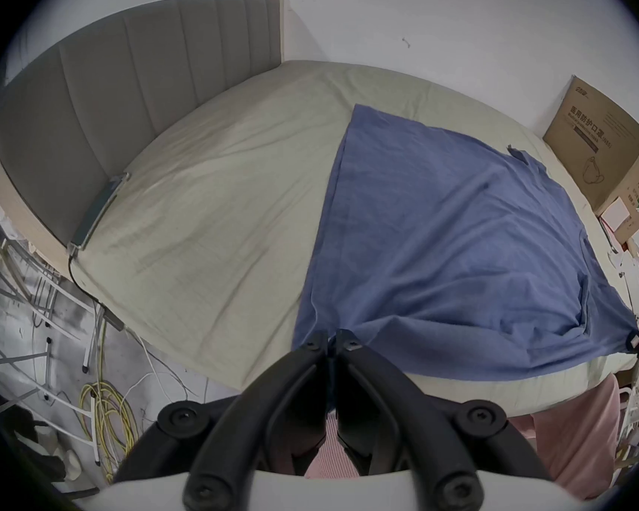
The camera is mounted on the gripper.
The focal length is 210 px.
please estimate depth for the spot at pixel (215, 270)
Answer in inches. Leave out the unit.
7.6
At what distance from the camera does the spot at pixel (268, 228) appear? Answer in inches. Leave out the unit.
8.6
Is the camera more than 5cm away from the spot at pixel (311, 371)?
yes
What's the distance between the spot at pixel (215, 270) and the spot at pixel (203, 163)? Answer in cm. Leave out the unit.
19.7
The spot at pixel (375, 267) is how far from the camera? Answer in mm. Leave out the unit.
197
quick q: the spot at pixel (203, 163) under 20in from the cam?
yes
